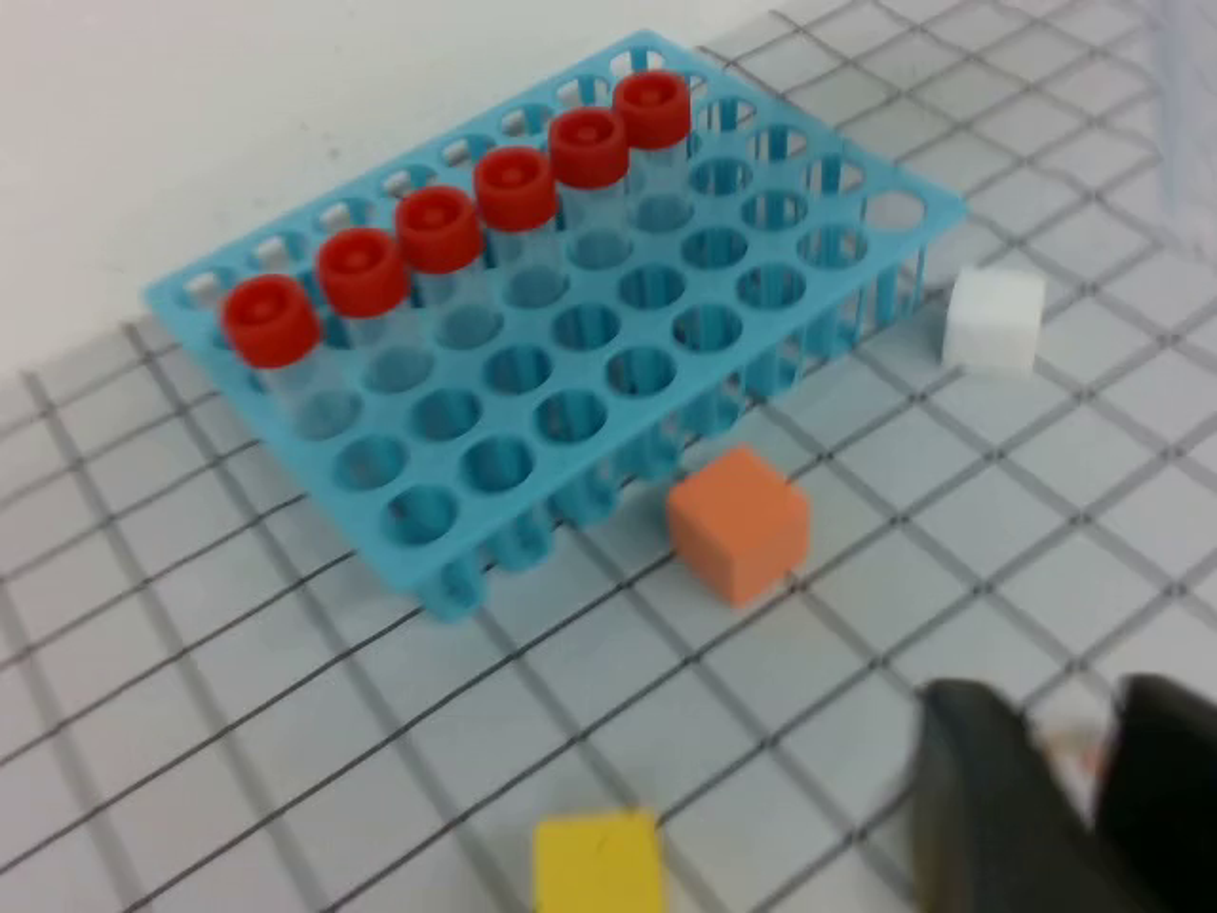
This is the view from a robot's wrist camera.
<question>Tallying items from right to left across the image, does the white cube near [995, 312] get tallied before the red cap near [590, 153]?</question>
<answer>yes</answer>
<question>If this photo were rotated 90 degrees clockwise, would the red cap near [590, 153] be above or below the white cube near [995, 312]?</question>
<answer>above</answer>
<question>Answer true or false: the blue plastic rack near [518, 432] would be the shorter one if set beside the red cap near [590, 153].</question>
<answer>false</answer>
